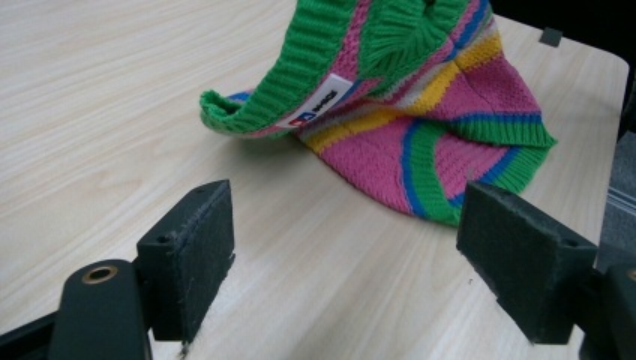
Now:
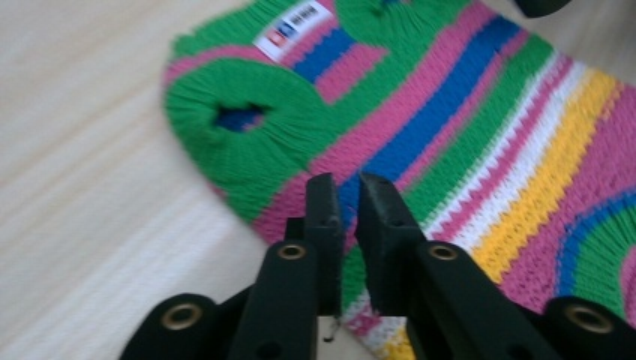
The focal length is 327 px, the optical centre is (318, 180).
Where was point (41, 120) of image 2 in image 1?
[66, 65]
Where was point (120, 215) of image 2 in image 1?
[102, 98]
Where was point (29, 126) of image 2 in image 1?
[59, 67]
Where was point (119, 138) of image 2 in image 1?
[108, 72]
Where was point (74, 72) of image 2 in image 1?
[89, 49]
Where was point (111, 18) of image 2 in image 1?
[115, 32]
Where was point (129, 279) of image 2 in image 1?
[101, 119]
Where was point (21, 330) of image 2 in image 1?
[37, 134]
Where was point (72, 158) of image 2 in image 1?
[80, 78]
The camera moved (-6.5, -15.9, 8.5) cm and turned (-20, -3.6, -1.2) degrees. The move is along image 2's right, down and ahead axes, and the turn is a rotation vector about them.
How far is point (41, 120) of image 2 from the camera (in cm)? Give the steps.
Match in image 1: (66, 65)
Lens distortion: small
With the camera's turn undone = (66, 65) rotated by (20, 3.6, 1.2) degrees = (52, -84)
Disparity in y = -84 - 120 = -204 px
Pixels from centre = -84 - 180 = -264 px
Depth = (focal length * move down - pixels from centre * move ahead) / disparity = (327 * (-15.9) - (-264) * 8.5) / (-204) = (-5199.3 - (-2244)) / (-204) = -2955.3 / (-204) = 14.5 cm
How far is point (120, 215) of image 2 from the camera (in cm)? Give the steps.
Match in image 1: (102, 98)
Lens distortion: small
With the camera's turn undone = (102, 98) rotated by (20, 3.6, 1.2) degrees = (101, -39)
Disparity in y = -39 - 215 = -254 px
Pixels from centre = -39 - 180 = -219 px
Depth = (focal length * move down - pixels from centre * move ahead) / disparity = (327 * (-15.9) - (-219) * 8.5) / (-254) = (-5199.3 - (-1861.5)) / (-254) = -3337.8 / (-254) = 13.1 cm
